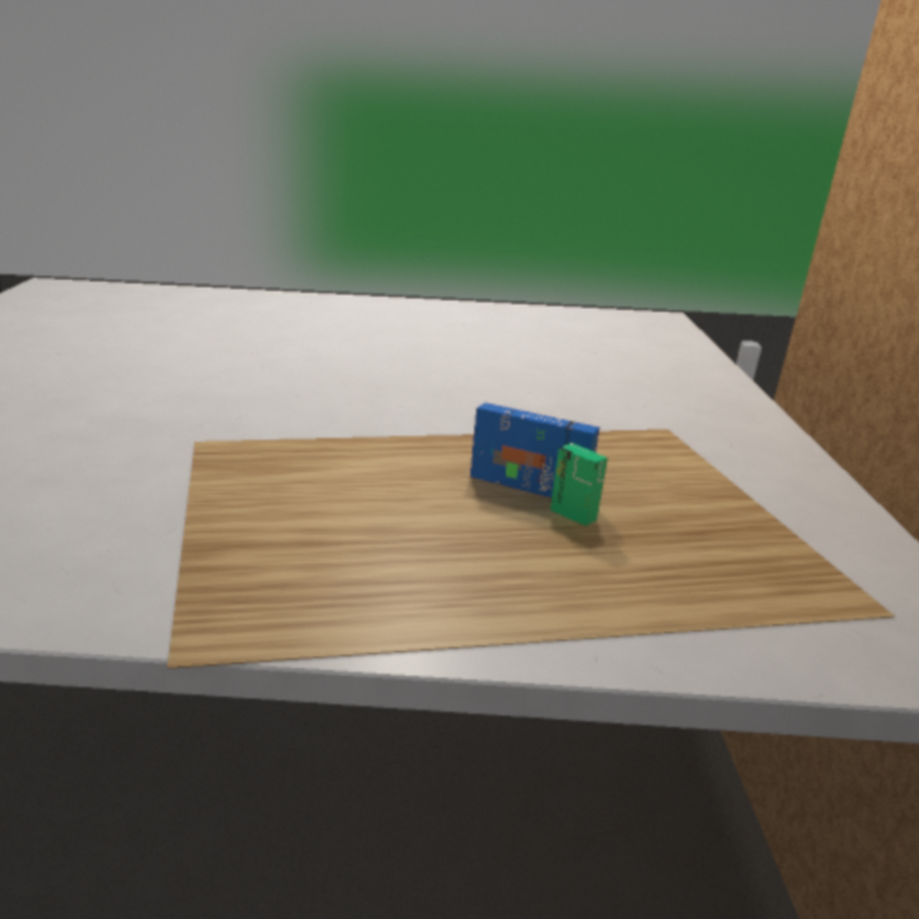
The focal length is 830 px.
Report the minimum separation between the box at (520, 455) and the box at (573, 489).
0.9 cm

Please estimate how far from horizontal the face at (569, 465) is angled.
89°

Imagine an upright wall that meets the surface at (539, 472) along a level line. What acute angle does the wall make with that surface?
0°

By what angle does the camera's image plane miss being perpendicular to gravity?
67°

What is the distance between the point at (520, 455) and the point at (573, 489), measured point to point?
7.2 cm

